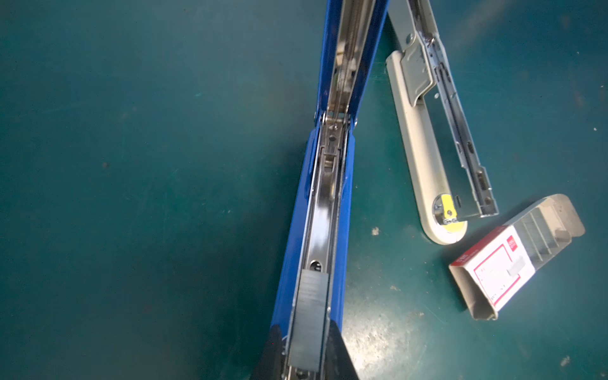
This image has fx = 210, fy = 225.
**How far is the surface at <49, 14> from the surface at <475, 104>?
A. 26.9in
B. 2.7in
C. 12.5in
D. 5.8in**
C

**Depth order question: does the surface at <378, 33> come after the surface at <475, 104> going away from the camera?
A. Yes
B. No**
B

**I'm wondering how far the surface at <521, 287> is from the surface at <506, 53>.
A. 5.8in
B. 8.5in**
B

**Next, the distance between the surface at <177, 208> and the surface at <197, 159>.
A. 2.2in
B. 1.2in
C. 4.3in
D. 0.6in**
B

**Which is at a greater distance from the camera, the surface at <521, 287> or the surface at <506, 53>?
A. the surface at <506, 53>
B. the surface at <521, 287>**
A

